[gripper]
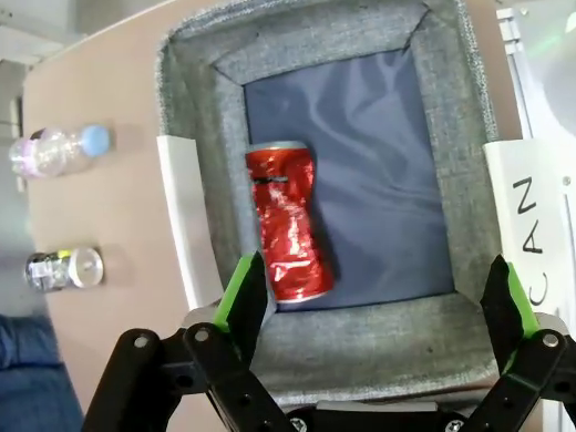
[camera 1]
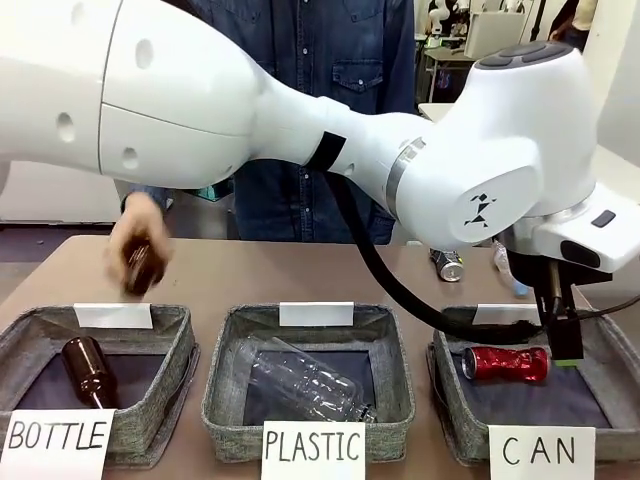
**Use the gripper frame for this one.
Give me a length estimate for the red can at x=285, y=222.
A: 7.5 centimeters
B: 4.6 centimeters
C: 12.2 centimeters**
C: 12.2 centimeters

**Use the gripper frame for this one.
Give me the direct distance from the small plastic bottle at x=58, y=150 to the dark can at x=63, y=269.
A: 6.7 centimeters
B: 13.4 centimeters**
B: 13.4 centimeters

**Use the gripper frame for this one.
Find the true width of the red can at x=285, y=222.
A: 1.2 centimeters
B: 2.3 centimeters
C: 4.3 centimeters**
C: 4.3 centimeters

